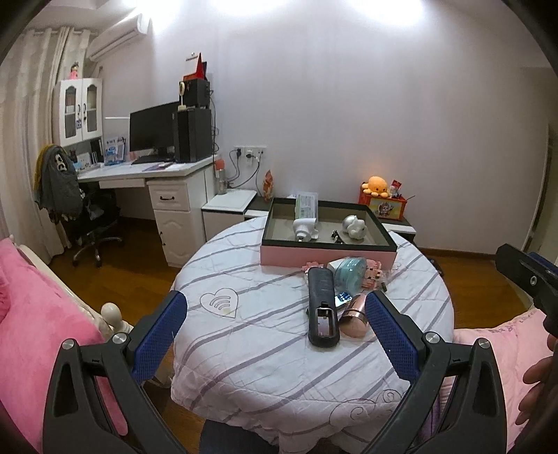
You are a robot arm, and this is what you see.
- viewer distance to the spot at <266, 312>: 0.32 m
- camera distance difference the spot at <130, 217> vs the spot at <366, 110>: 0.75 m
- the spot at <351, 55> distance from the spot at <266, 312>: 1.68 m
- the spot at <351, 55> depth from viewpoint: 1.09 m
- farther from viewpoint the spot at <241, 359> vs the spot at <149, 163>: the spot at <149, 163>
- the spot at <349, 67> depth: 1.14 m
